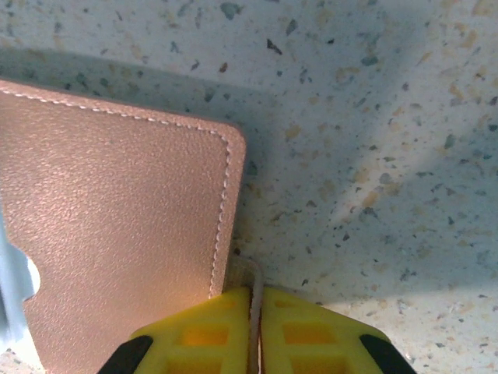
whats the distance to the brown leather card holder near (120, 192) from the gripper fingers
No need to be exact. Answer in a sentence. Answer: The Euclidean distance from the gripper fingertips to the brown leather card holder near (120, 192) is 5 cm.
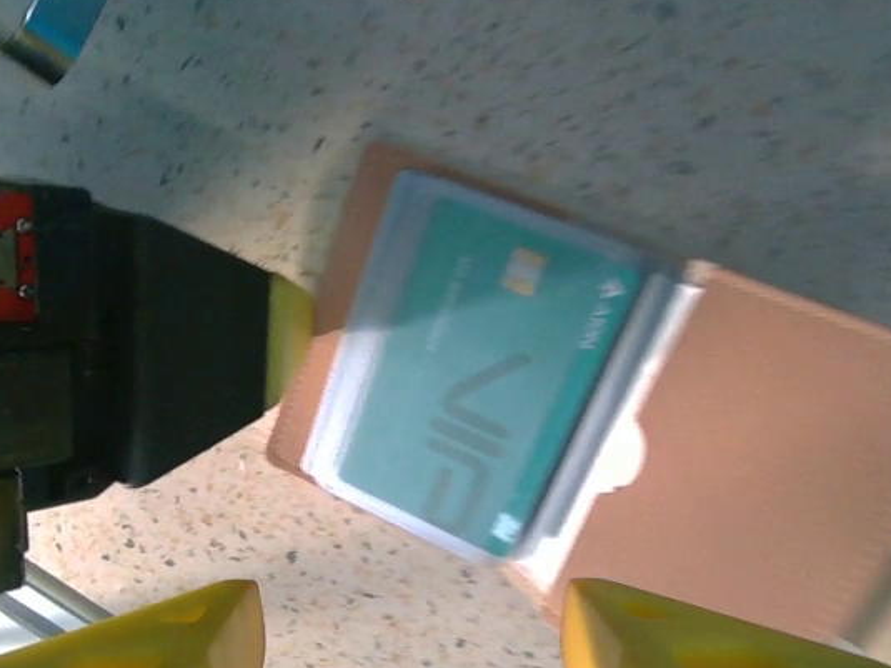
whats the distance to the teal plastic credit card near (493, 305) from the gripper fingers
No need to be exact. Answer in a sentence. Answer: The Euclidean distance from the gripper fingertips to the teal plastic credit card near (493, 305) is 10 cm.
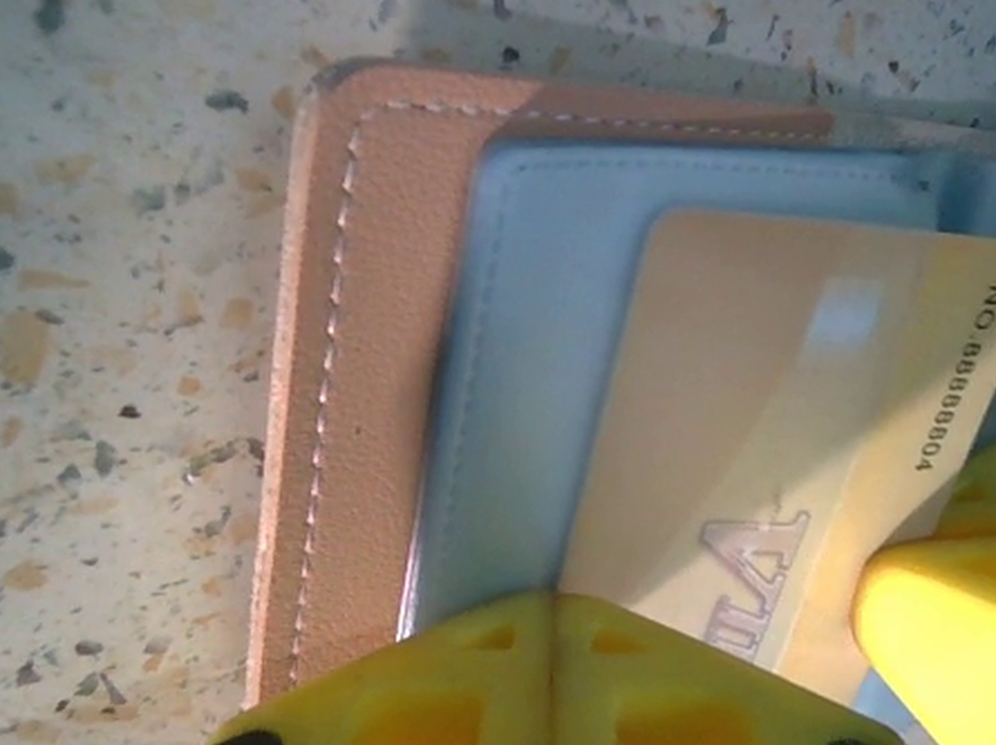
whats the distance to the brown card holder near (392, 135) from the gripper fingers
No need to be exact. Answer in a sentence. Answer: The Euclidean distance from the gripper fingertips to the brown card holder near (392, 135) is 6 cm.
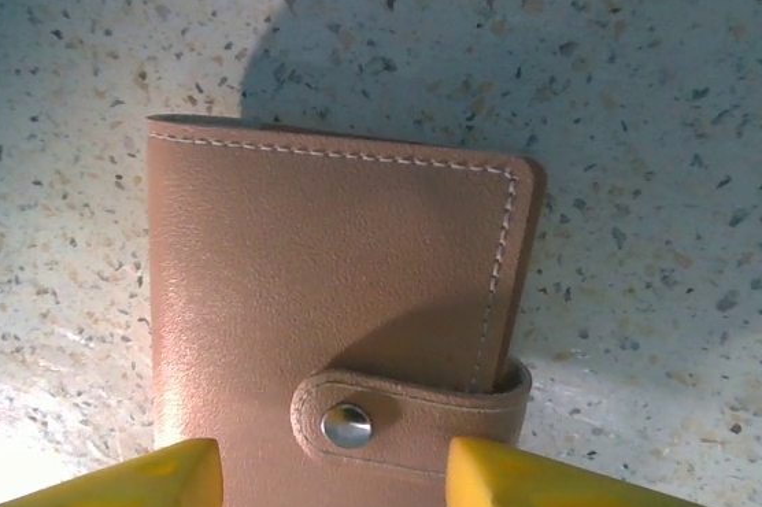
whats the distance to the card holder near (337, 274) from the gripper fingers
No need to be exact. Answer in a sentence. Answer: The Euclidean distance from the gripper fingertips to the card holder near (337, 274) is 3 cm.
